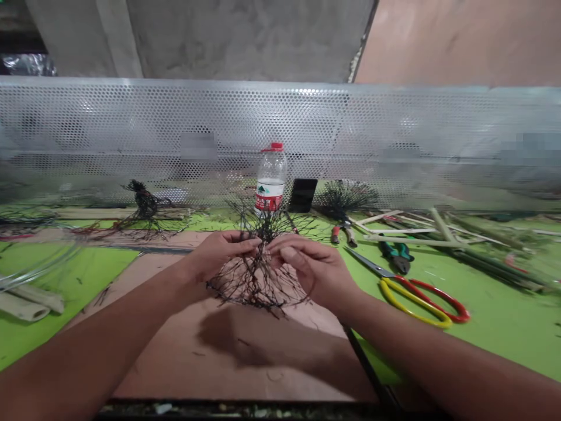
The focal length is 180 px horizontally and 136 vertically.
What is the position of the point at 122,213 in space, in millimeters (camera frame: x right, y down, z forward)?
(-551, 15, 550)

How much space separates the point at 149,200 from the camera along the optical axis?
511mm

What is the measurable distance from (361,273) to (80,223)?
2.742 ft

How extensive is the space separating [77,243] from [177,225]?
10.53 inches

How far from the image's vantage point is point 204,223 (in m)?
0.579

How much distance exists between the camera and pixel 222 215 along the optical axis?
65.1 cm

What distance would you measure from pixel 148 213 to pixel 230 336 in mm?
490

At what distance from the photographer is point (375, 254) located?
51.4 centimetres

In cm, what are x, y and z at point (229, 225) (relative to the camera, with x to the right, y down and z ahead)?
(-17.2, 6.5, 59.0)

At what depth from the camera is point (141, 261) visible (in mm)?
373

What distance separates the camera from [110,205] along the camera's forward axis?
63.2cm

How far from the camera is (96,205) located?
0.622m

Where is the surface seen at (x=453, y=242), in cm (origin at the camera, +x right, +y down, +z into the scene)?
(45.1, 11.2, 59.0)

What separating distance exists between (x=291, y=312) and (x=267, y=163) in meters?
0.483

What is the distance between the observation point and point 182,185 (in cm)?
104.2

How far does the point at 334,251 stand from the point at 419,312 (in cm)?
24.7

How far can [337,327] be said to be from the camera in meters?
0.304

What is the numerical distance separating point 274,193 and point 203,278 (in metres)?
0.415
